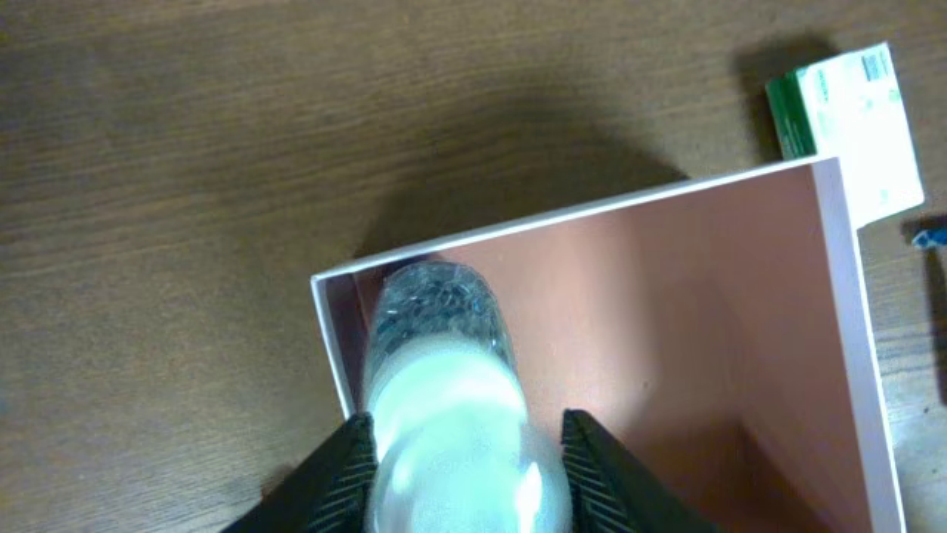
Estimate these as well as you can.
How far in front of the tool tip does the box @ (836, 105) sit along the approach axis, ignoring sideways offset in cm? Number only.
18.0
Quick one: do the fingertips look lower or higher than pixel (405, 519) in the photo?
higher
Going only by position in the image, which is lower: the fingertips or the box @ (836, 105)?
the fingertips
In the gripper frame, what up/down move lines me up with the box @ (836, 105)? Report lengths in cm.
4.0 up
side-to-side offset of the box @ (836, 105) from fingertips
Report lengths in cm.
18.2 right
